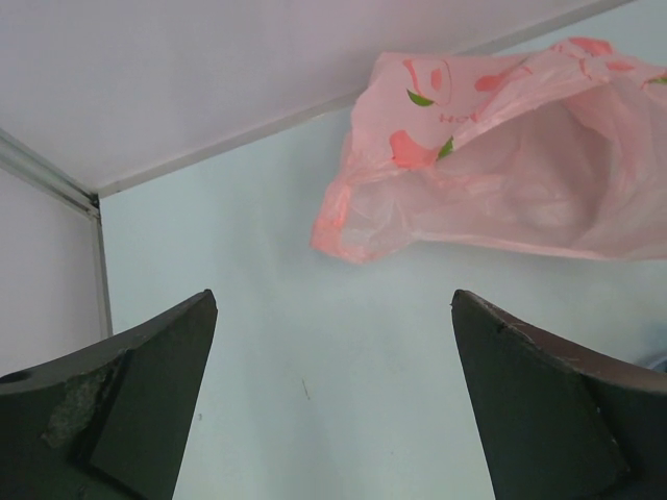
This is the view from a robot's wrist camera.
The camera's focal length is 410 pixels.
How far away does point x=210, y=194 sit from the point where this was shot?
62.2 cm
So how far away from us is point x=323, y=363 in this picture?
51.0 cm
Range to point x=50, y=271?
55.5 cm
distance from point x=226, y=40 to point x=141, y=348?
51.7 cm
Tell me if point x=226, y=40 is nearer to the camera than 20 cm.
No
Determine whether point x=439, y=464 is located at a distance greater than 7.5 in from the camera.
Yes
